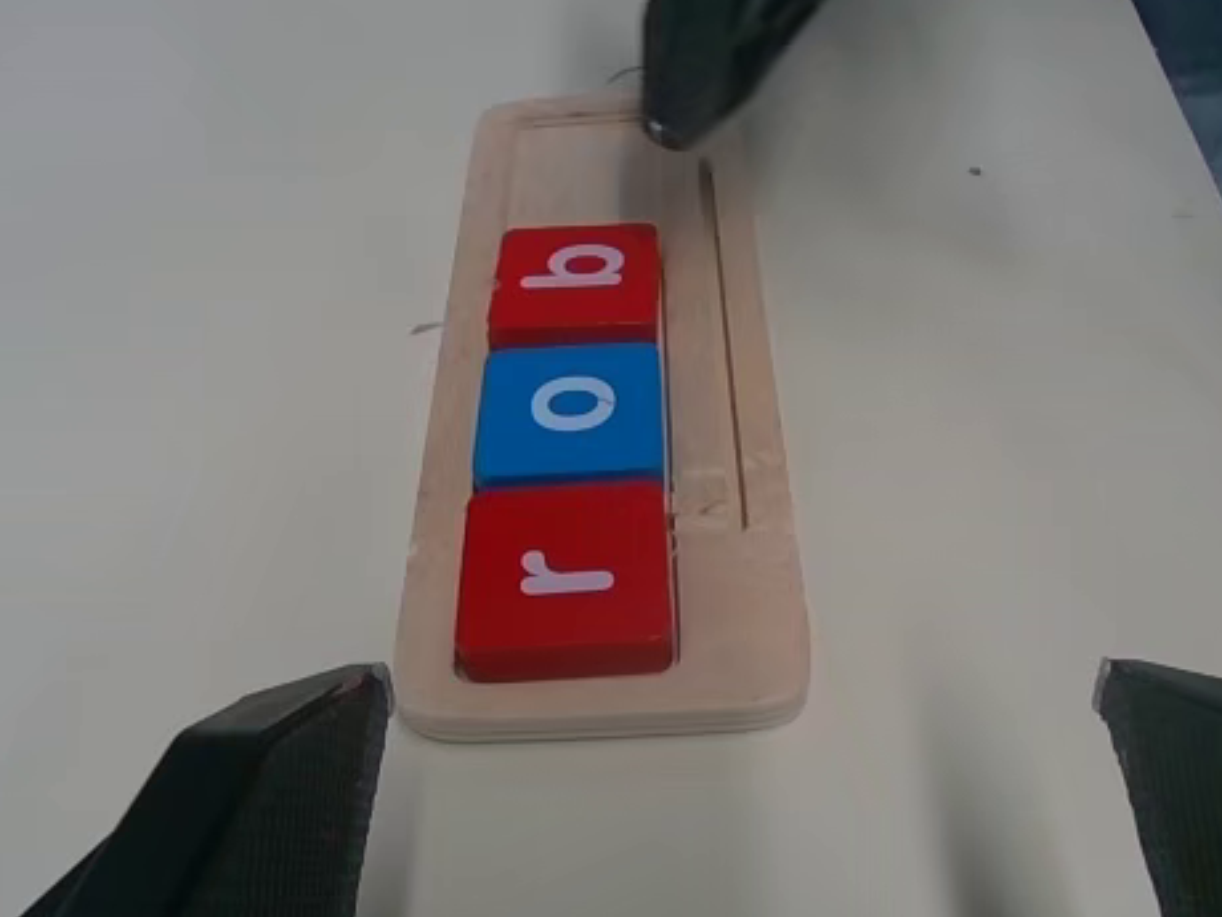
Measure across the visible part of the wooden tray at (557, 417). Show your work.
Actual span ≈ 6.0 cm
Opposite edges: (429, 423), (776, 409)
Span in pixels = sqrt((776 - 429)^2 + (423 - 409)^2) = 347 px
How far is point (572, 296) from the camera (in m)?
0.193
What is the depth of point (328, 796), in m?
0.088
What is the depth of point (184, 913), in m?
0.064
